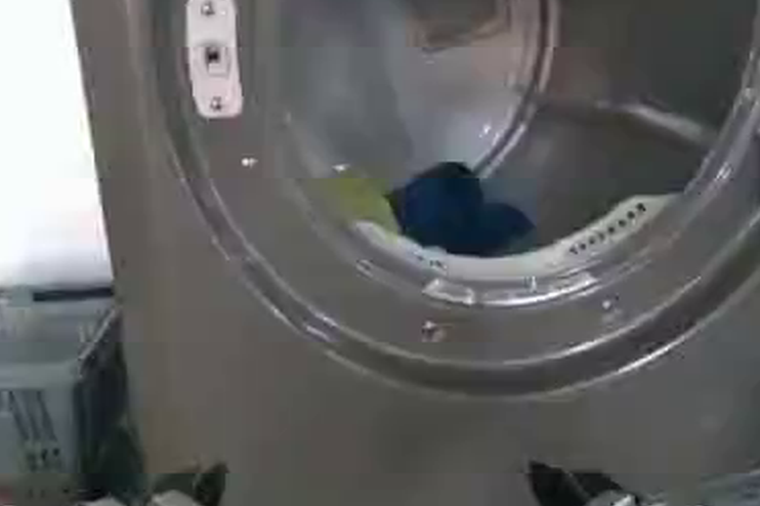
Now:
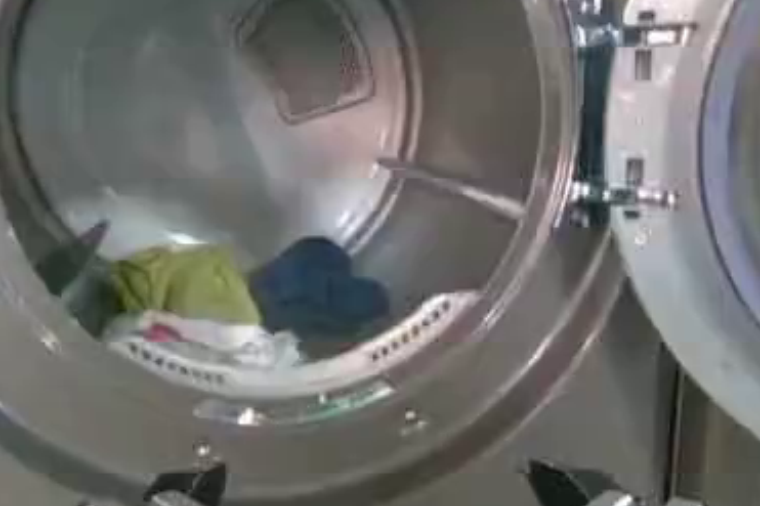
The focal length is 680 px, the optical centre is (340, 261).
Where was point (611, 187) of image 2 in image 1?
out of view
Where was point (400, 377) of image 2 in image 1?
[602, 269]
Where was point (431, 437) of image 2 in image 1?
[628, 324]
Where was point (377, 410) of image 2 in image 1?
[581, 297]
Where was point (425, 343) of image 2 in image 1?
[625, 238]
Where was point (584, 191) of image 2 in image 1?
out of view
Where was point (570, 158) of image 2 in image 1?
out of view
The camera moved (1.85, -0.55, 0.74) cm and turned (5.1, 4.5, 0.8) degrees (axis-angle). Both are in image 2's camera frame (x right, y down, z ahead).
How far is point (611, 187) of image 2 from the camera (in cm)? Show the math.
In image 1: out of view, so can't triangulate
Depth ≈ 7.5 cm
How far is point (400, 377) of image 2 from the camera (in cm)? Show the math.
In image 1: (602, 269)
Lens distortion: small
With the camera's turn undone = (602, 269) rotated by (-5.1, -4.5, -0.8) degrees = (544, 326)
Shift in x = 544 − 400 = 144 px
Pixels from centre = 544 − 340 = 204 px
Depth = (focal length × move right − pixels from centre × move ahead) ÷ shift = (680 × 1.85 − 204 × 0.74) ÷ 144 = (1258 − 150.96) ÷ 144 = 1107.04 ÷ 144 = 7.7 cm
